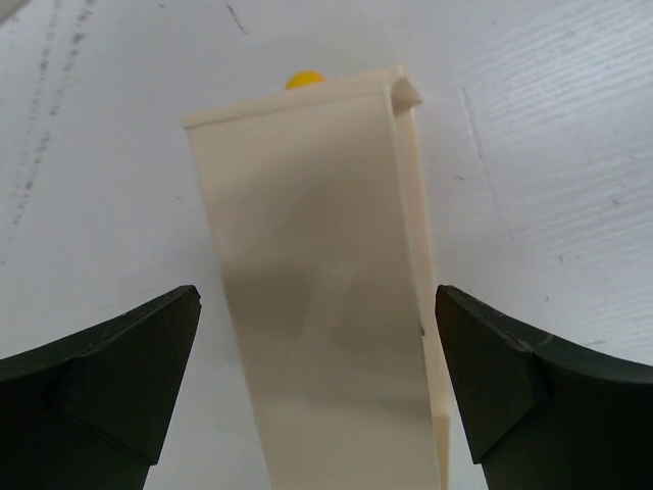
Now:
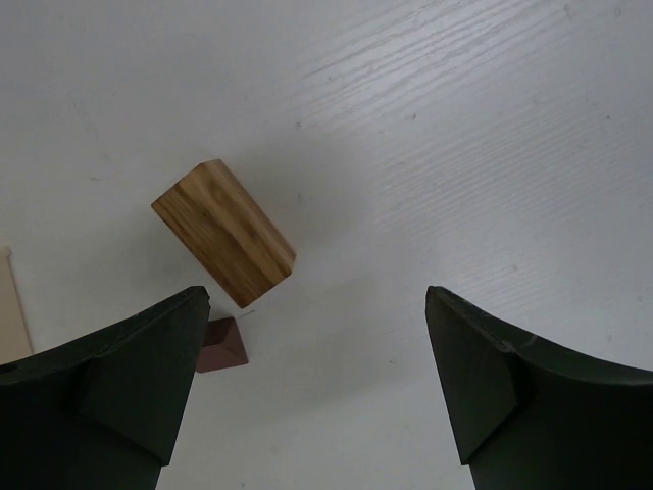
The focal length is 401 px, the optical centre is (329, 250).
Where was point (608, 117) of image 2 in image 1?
out of view
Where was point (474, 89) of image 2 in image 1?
out of view
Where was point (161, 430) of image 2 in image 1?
on the gripper
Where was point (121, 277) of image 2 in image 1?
[456, 285]
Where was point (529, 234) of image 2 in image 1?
out of view
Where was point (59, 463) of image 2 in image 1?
on the gripper
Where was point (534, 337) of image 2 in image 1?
on the gripper
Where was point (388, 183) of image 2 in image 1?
out of view
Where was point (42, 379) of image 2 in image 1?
on the gripper
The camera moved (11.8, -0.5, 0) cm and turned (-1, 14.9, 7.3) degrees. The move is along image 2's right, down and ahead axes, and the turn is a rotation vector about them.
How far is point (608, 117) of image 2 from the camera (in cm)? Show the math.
In image 1: out of view, so can't triangulate
Depth ≈ 18.1 cm
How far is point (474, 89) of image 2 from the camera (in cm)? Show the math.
In image 1: out of view, so can't triangulate
Depth ≈ 17.8 cm
